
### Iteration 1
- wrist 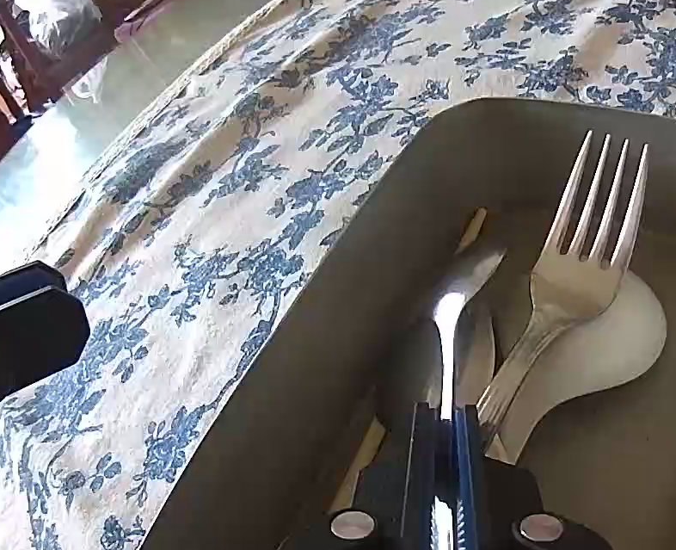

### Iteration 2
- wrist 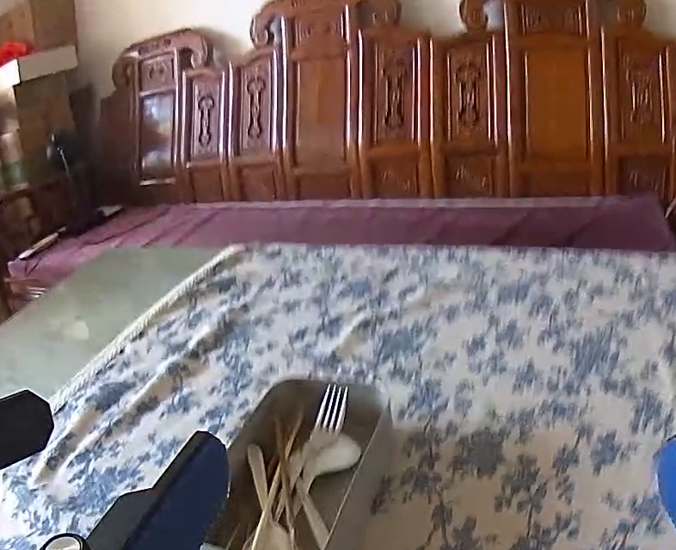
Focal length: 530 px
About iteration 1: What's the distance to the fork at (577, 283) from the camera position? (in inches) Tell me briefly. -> Seen from the camera, the fork at (577, 283) lies at a depth of 5.5in.
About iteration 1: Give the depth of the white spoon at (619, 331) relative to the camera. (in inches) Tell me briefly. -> In camera coordinates, the white spoon at (619, 331) has a depth of 5.3in.
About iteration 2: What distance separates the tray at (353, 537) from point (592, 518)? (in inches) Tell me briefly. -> The distance separating the tray at (353, 537) and point (592, 518) is roughly 7.5in.
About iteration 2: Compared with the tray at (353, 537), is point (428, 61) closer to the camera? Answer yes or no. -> no
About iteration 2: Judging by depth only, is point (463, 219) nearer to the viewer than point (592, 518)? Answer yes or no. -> no
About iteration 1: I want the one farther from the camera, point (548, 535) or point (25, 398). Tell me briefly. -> Out of point (548, 535) and point (25, 398), the one further from the camera is point (25, 398).
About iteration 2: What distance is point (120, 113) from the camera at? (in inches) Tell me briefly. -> Relative to the camera, point (120, 113) sits at a depth of 78.4in.
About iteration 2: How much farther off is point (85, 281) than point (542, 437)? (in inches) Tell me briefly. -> The camera's distance to point (85, 281) is greater than its distance to point (542, 437) by 22.9in.
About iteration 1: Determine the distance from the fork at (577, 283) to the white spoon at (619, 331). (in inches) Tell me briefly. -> The real-world distance between the fork at (577, 283) and the white spoon at (619, 331) is approximately 0.7in.
